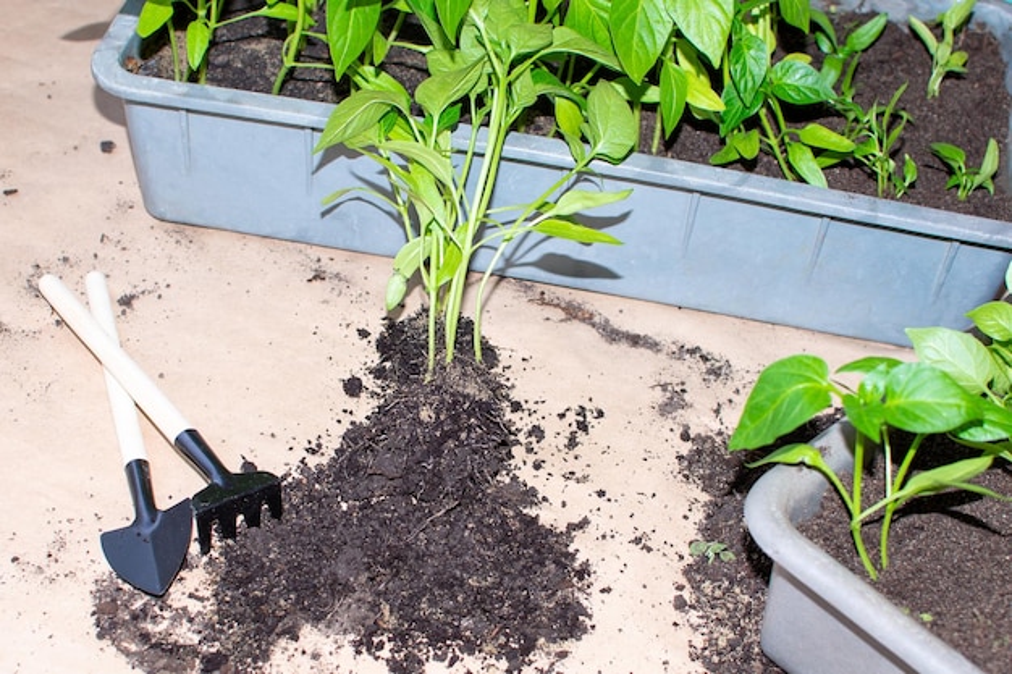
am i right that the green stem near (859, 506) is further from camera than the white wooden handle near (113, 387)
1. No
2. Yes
1

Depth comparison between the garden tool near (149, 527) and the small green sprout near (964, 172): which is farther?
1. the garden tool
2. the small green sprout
2

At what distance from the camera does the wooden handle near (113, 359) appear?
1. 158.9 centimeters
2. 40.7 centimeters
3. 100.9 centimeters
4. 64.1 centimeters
3

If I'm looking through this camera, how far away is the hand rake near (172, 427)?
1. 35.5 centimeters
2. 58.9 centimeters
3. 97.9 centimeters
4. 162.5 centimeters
3

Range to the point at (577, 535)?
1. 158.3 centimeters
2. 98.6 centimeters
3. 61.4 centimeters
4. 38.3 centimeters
2

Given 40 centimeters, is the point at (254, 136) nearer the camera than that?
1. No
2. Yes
1

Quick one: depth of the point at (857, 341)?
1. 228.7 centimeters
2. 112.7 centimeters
2

